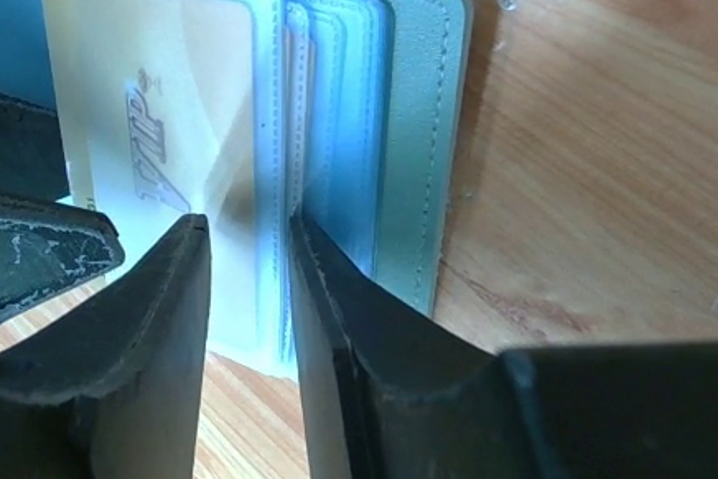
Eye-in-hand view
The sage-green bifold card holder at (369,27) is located 0.054 m from the end effector's fingertips.
